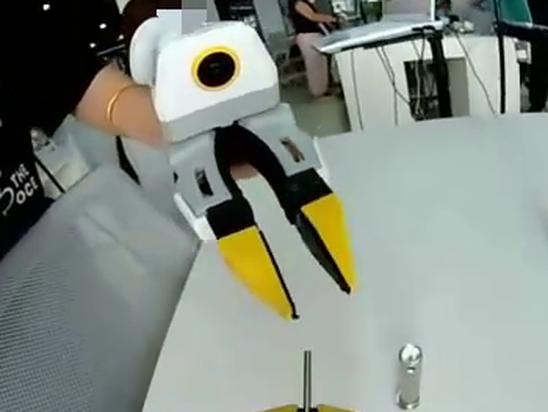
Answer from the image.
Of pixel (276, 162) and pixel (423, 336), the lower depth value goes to pixel (276, 162).
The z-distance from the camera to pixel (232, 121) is 8 inches.
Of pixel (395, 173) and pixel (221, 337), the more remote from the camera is pixel (395, 173).
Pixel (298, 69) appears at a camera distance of 177 inches.
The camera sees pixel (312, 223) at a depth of 6 inches.
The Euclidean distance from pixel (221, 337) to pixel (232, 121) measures 7 inches.
